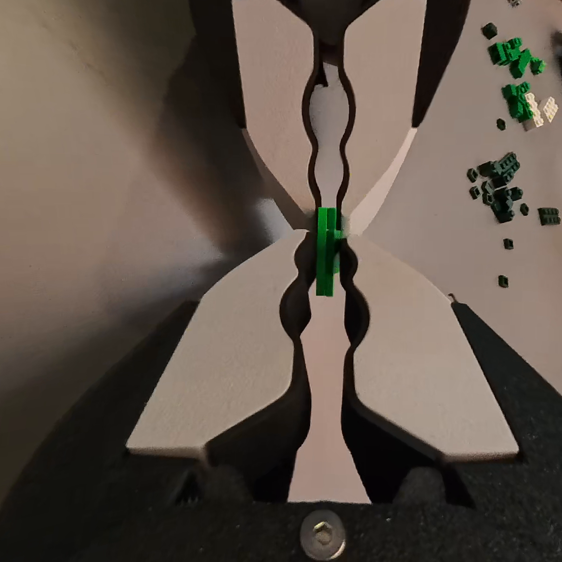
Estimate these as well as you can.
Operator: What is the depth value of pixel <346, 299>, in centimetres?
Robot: 10.0 cm.
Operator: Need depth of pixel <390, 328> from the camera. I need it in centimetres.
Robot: The depth is 8.5 cm.
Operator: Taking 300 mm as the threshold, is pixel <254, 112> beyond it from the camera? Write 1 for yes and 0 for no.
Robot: 0
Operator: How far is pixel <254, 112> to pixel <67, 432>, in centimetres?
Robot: Somewhere around 11.2 cm.
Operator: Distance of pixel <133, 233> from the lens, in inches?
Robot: Approximately 6.0 in.
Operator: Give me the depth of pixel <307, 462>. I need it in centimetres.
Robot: Close to 17.5 cm.
